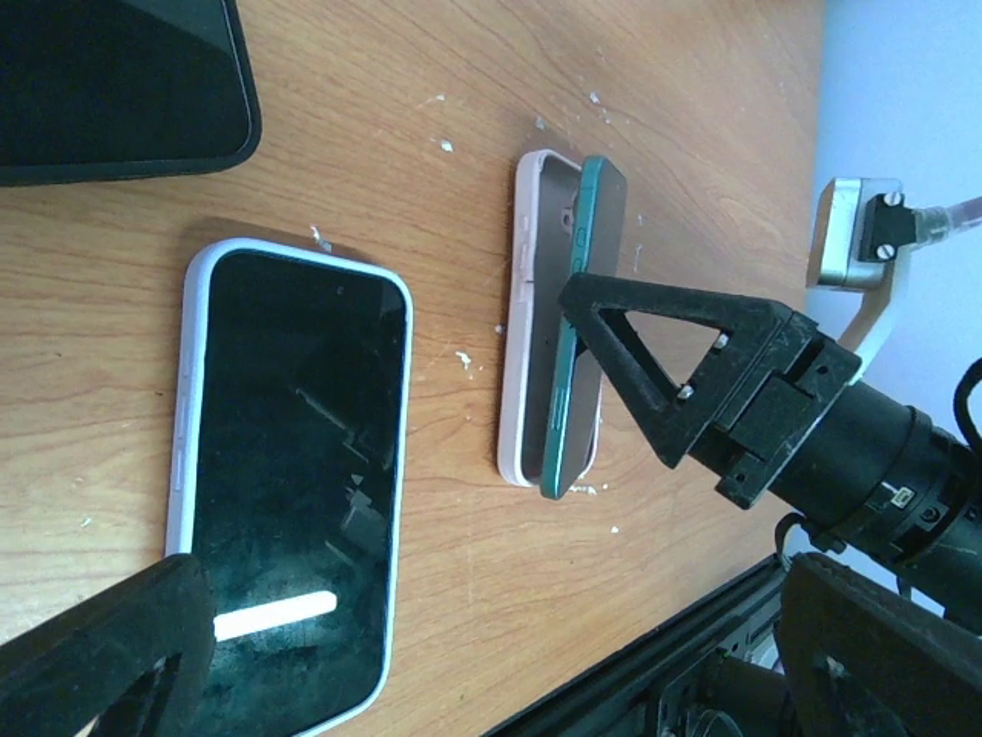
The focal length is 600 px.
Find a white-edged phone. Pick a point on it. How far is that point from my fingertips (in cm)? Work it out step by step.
Where the fingertips would meet: pixel (494, 590), depth ~ 9.5 cm
White-edged phone: pixel (547, 177), depth ~ 26.3 cm
Ahead = object depth - fingertip depth = 26.3 - 9.5 = 16.8 cm
Right of the fingertips ~ 2.5 cm
Down from the fingertips ~ -11.9 cm
Straight-line distance = sqrt(ahead**2 + right**2 + down**2) = sqrt(16.8**2 + 2.5**2 + (-11.9)**2) = 20.7 cm
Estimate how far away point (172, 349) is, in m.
0.163
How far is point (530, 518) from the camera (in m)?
0.294
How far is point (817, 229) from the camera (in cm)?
23.2
